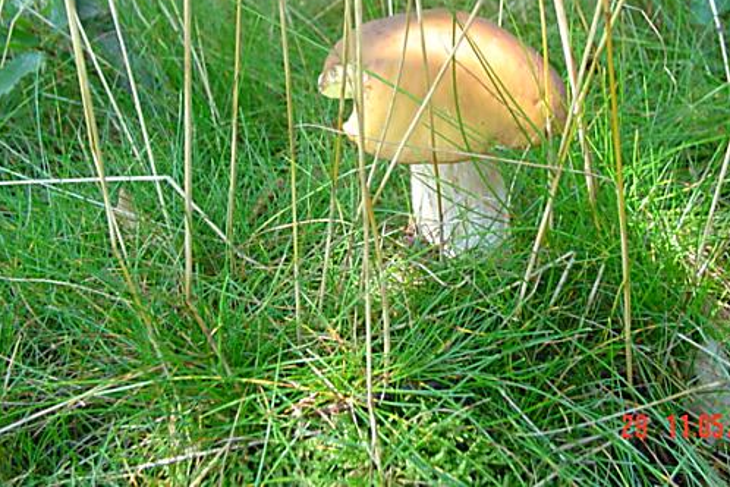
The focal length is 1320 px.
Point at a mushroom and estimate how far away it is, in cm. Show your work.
Position in the image: (447, 112)
Endpoints: (395, 18), (506, 235)
Size in the image = sqrt((506 - 395)^2 + (235 - 18)^2) = 244 px
Actual size ≈ 12.6 cm
Depth = focal length * actual size / size in the image = 1320 * 12.6 / 244 = 68.2 cm
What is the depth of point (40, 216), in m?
0.751
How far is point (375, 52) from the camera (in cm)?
68.9
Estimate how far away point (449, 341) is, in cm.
64.1
